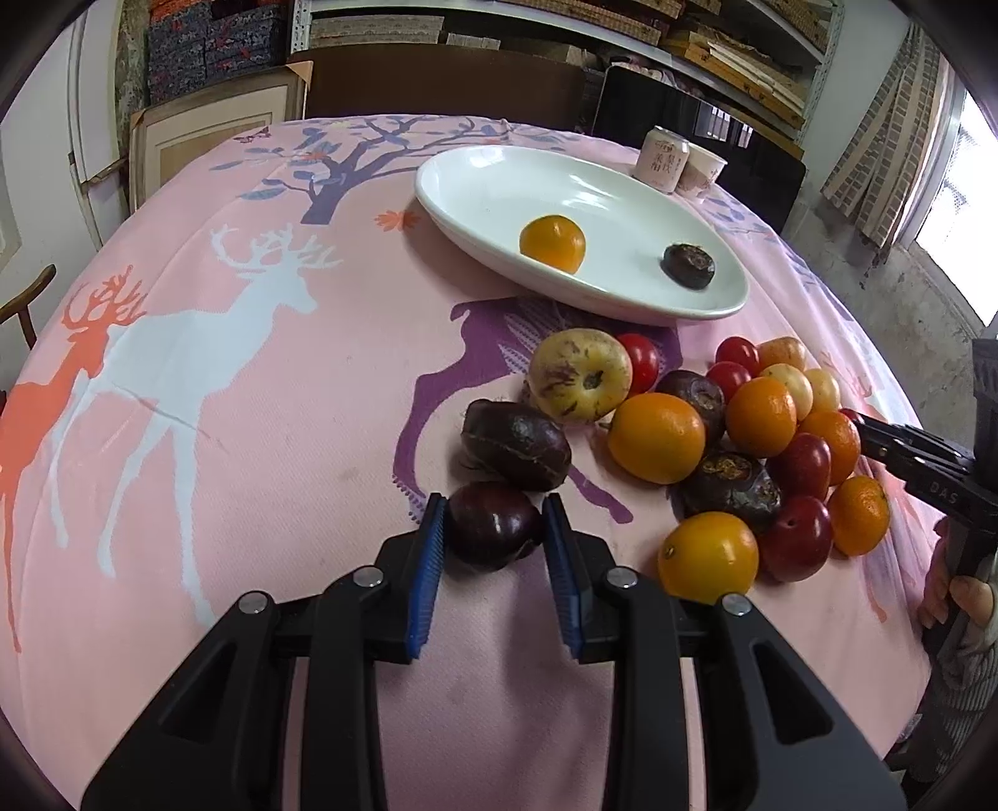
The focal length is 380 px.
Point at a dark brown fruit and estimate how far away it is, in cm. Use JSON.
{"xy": [511, 437], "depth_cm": 11.5}
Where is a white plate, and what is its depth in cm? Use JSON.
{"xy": [479, 193], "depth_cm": 27.3}
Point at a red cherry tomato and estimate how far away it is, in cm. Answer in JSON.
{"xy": [740, 350], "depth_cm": 19.1}
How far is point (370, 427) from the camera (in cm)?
14.4
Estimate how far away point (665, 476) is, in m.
0.139
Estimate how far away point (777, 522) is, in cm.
12.5
